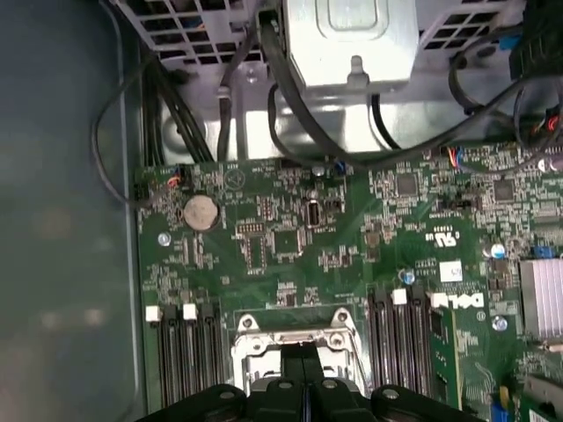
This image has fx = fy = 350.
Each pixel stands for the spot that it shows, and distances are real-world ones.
**Question:** how far between the spot at column 494, row 207 and the spot at column 121, row 62
No need to be exact. Spell it out.
**Answer:** twenty-four centimetres

**Question:** how far between the spot at column 59, row 54 and the spot at column 238, row 69
No need to be exact. Spell it out.
**Answer:** ten centimetres

**Question:** how far between the spot at column 249, row 345 and the spot at column 30, row 123
No need to be exact. Spell it out.
**Answer:** fifteen centimetres

**Question:** Which one's further back, the spot at column 238, row 69 or the spot at column 59, row 54?
**Answer:** the spot at column 238, row 69

**Question:** Estimate the distance between the camera and the spot at column 494, row 207. No need to be exact. Spell it out.
**Answer:** twenty-one centimetres

**Question:** Camera distance of the spot at column 121, row 62? No need to be exact. Spell it out.
**Answer:** twenty centimetres

**Question:** Range to the spot at column 40, row 307? No need to be exact. Spell it out.
**Answer:** thirteen centimetres

**Question:** Depth-wise, which is further back, the spot at column 249, row 345 or the spot at column 30, row 123?
**Answer:** the spot at column 249, row 345

